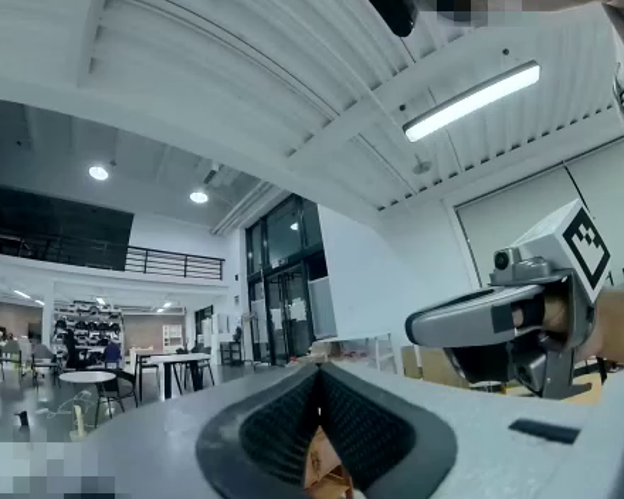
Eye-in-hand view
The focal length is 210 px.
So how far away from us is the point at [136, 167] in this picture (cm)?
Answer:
approximately 546.0 cm
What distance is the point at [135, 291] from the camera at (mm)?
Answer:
approximately 5458 mm
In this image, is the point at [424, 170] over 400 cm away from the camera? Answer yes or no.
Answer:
no
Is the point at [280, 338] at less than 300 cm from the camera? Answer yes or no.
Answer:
no
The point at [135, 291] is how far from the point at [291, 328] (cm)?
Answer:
approximately 500.9 cm
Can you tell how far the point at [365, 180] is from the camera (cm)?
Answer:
approximately 262.6 cm
